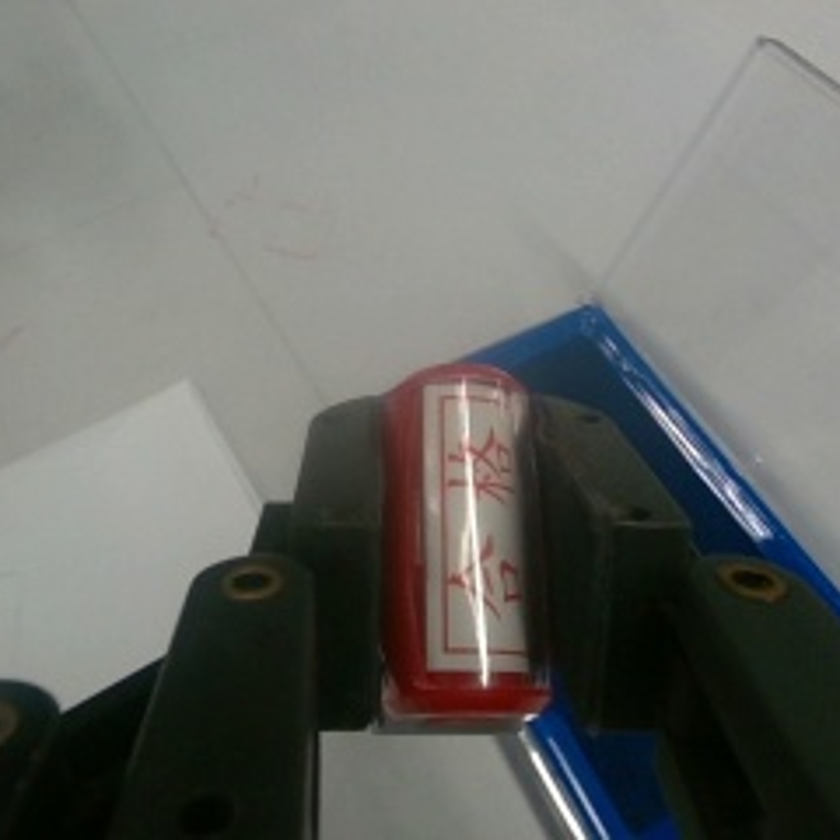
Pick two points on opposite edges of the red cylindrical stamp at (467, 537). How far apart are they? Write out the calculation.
Actual size ≈ 4.2 cm
Edges: (467, 365), (467, 722)
Apparent size = 722 − 365 = 357 px
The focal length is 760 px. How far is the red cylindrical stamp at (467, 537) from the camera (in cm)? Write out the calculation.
Distance from the camera = focal length × actual size / apparent size = 760 × 4.2 / 357 = 8.9 cm
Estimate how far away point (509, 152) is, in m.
0.29
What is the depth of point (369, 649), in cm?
7.7
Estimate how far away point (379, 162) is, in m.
0.30
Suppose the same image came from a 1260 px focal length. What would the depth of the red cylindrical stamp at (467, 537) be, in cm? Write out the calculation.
Distance from the camera = focal length × actual size / apparent size = 1260 × 4.2 / 357 = 14.8 cm
